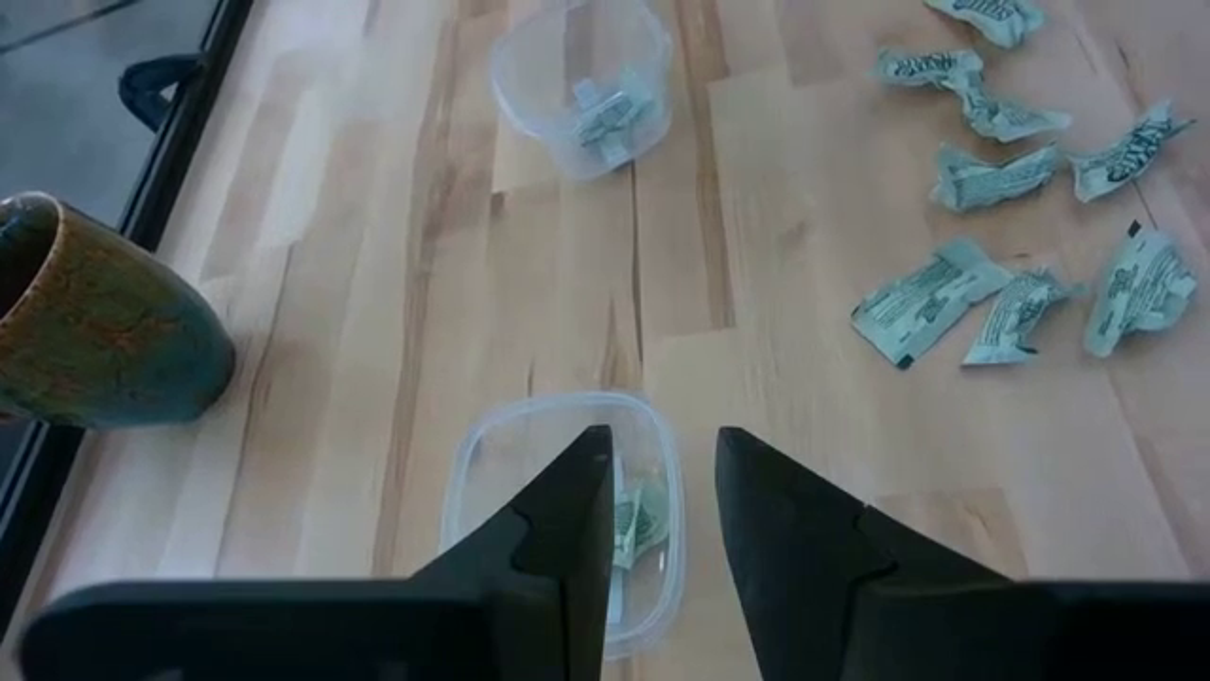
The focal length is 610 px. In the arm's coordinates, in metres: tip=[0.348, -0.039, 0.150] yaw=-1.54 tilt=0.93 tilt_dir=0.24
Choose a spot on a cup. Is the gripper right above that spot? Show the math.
Cup: pixel (116, 343)
Where the gripper would land: (743, 591)
Gap right in the image ~ -0.269 m
Gap up in the image ~ 0.109 m
Image right, in the arm's axes = (cos(yaw), sin(yaw)) = (cos(-1.54), sin(-1.54)) = (0.031, -1.000)
Image up, in the arm's axes = (-sin(yaw), cos(yaw)) = (1.000, 0.031)
Move = gap right * image right + gap up * image up = -0.269 * (0.031, -1.000) + 0.109 * (1.000, 0.031) = (0.101, 0.272) m
Target = tip + move = (0.348, -0.039) + (0.101, 0.272) = (0.449, 0.233) m
Distance to move = sqrt(0.101**2 + 0.272**2) = 0.290 m
Lined up (within 0.02 m)? 0.290 >= 0.02, so no
